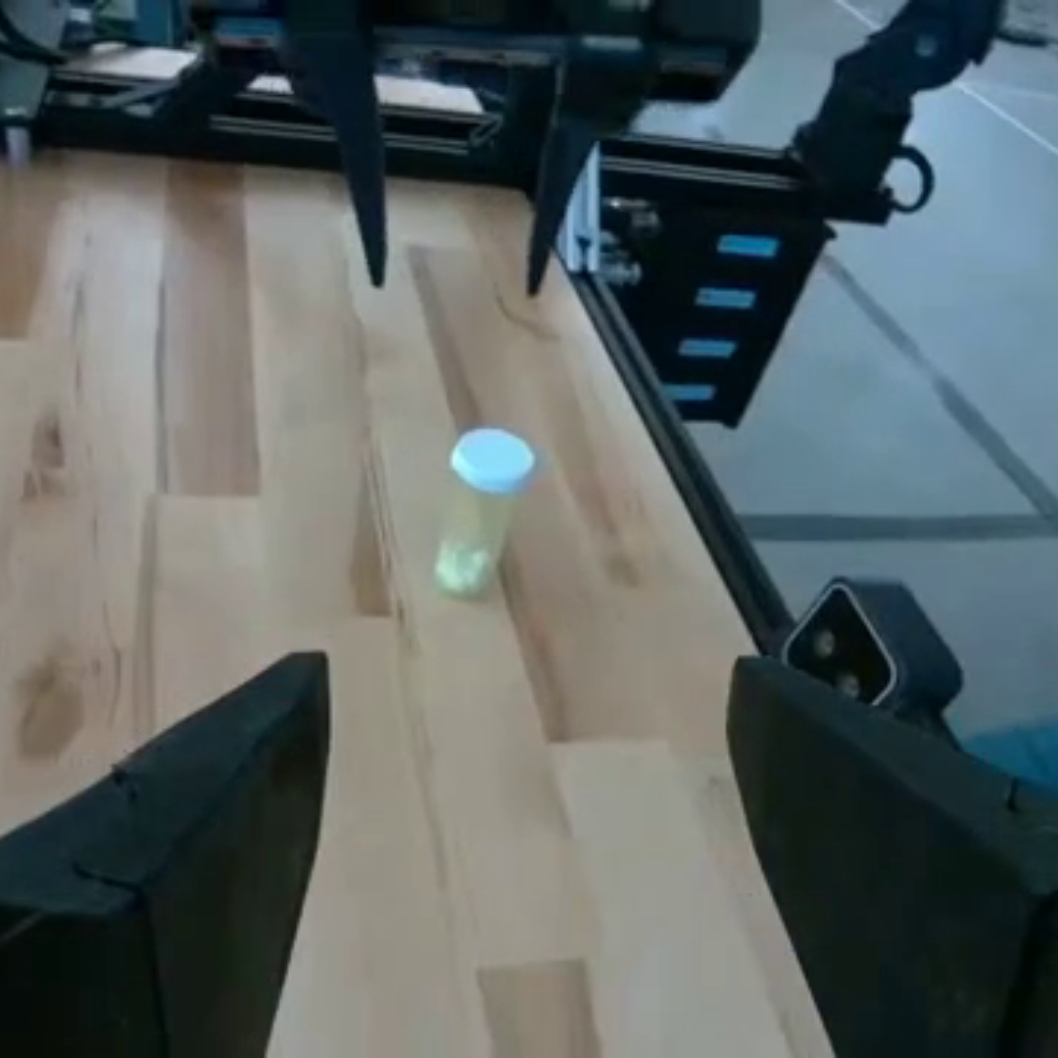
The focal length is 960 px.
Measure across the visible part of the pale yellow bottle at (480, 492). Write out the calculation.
Real size: about 6.6 cm
Endpoints: (444, 588), (505, 429)
Size in pixels = sqrt((505 - 444)^2 + (588 - 429)^2) = 170 px
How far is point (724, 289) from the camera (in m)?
0.703
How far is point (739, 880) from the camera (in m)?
0.294
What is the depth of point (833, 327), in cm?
245.8
